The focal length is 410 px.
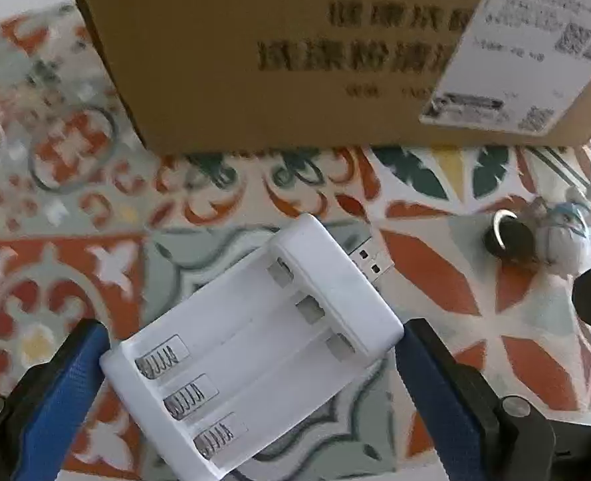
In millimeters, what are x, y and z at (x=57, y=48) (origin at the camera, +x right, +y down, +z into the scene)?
(-152, -123, 211)

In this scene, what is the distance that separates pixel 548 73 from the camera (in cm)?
13.3

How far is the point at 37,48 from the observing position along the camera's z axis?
0.21m

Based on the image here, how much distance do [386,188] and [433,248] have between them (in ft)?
0.11

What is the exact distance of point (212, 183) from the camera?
0.17 metres

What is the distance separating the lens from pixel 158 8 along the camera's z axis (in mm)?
100

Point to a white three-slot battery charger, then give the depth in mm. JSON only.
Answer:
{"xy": [256, 354], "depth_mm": 111}

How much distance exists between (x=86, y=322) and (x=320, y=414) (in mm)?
86

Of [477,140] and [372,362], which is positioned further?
[477,140]

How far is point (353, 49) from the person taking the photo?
0.403 feet

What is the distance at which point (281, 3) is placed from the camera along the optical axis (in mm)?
104

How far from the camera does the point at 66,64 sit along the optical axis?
0.669 feet

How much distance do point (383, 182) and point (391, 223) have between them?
2.0 centimetres

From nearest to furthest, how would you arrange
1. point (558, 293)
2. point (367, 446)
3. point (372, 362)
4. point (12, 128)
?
point (372, 362)
point (367, 446)
point (558, 293)
point (12, 128)

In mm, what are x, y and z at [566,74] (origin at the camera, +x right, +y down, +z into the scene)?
(116, -66, 133)

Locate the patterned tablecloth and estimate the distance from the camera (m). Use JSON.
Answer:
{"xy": [45, 267], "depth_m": 0.155}

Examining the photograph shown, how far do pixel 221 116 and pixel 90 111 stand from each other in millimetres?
91

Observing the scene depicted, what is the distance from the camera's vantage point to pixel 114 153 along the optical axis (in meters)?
0.18

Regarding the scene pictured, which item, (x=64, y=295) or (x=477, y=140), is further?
(x=477, y=140)
